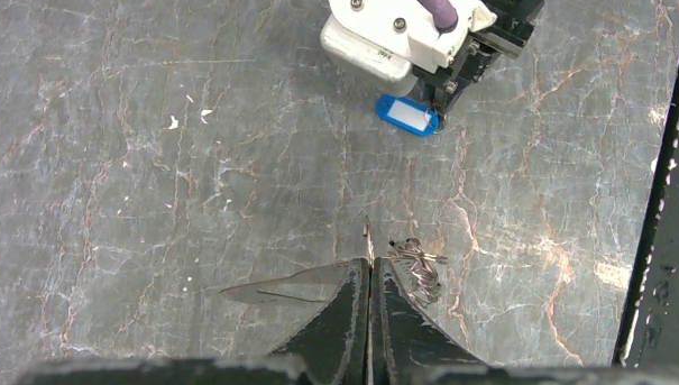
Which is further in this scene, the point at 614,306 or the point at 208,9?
the point at 208,9

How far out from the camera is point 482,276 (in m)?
0.33

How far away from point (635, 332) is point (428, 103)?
8.33 inches

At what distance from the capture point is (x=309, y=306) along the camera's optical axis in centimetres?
33.3

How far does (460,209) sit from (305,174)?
4.52 inches

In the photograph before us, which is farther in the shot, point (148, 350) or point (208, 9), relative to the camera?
point (208, 9)

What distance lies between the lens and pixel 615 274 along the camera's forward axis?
1.055 feet

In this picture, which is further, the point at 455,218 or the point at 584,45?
the point at 584,45

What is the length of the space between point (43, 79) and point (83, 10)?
6.4cm

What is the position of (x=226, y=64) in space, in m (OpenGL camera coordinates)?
(-0.087, 0.099, -0.386)

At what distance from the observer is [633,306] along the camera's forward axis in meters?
0.32

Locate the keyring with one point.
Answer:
(410, 116)

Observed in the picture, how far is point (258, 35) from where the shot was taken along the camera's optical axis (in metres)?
0.39

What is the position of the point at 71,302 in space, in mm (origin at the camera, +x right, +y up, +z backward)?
(-185, -77, -347)

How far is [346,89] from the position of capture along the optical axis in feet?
1.23

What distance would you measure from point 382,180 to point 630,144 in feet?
0.61

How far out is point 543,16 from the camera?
1.236 feet

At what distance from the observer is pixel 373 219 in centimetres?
34.5
